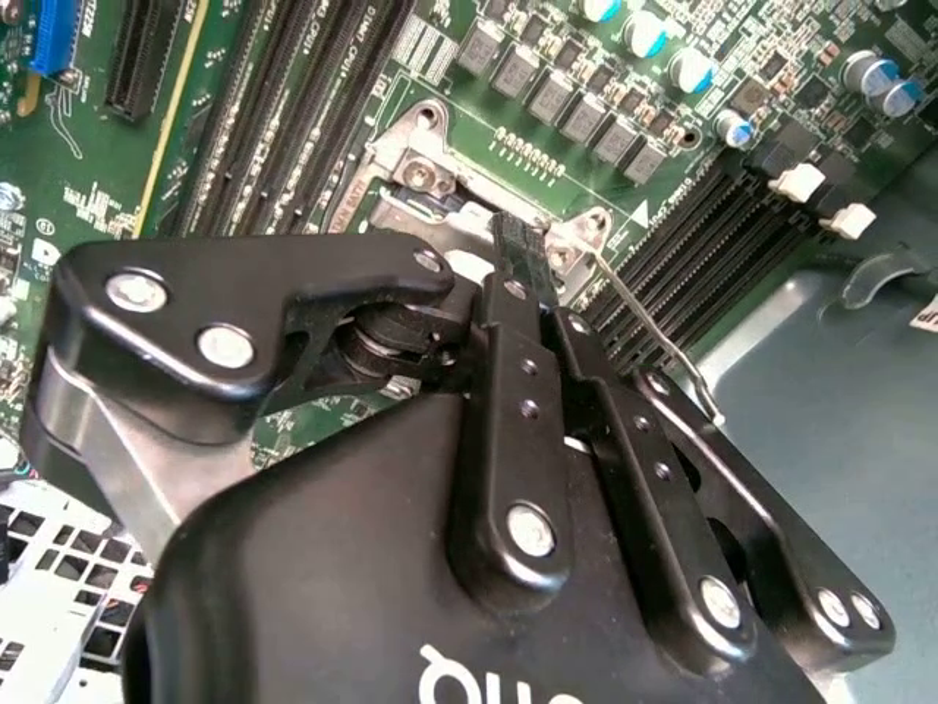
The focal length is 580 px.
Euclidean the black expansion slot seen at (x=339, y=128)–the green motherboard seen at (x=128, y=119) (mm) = 58
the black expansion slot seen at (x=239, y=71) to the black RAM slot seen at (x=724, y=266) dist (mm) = 147
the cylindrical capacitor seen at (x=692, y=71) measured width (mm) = 11
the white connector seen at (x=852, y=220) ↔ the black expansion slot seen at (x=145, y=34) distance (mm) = 182
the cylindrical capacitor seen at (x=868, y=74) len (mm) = 12
